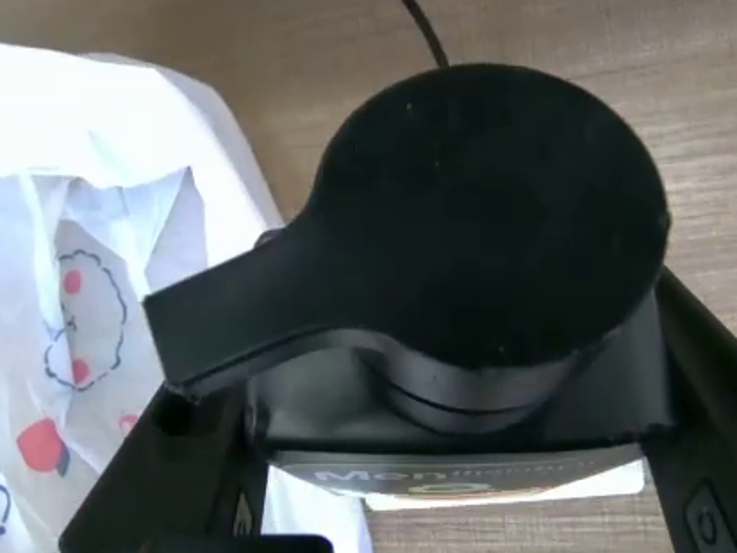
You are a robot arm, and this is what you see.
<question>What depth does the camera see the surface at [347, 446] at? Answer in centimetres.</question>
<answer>approximately 8.2 centimetres</answer>
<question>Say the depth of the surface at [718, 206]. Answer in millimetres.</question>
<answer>approximately 230 millimetres</answer>
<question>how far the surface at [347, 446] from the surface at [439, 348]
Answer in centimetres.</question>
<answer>approximately 3.4 centimetres</answer>
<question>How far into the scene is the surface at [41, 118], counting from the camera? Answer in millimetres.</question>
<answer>approximately 247 millimetres</answer>
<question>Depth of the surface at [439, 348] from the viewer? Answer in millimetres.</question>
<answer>approximately 54 millimetres</answer>
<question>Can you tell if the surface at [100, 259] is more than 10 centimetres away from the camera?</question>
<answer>yep</answer>
